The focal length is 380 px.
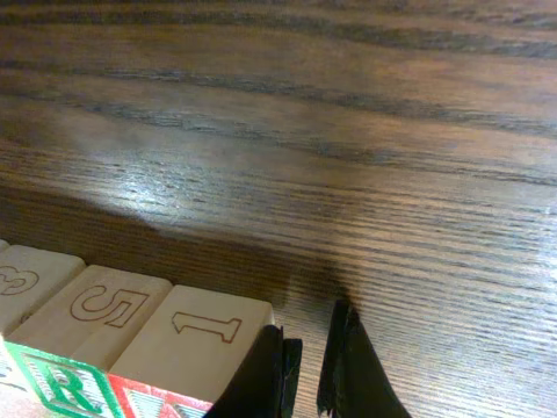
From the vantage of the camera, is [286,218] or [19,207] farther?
[19,207]

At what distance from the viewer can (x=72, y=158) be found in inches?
3.85

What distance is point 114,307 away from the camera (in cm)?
10.1

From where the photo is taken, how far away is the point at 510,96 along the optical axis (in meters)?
0.060

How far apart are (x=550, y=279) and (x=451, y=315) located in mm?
22

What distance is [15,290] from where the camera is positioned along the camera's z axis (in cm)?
10.5

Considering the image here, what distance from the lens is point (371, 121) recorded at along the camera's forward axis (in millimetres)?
69

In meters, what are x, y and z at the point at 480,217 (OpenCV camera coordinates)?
(0.039, 0.002, 0.072)

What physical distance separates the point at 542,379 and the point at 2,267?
5.88 inches

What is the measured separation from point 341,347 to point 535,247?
43mm

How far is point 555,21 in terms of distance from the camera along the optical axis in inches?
2.11

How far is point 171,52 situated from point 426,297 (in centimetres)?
7.6

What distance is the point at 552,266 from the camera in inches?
2.85

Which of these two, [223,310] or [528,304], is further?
[223,310]

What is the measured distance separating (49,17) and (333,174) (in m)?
0.068

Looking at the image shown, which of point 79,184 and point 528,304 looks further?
point 79,184

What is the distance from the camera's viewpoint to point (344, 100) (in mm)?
69

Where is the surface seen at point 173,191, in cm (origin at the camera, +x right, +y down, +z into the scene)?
(-2.6, -0.4, 9.3)

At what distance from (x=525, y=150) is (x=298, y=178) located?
4.2cm

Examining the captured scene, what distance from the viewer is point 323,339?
0.338 feet

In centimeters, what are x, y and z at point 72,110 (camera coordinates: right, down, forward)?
(-4.9, -2.3, 9.0)
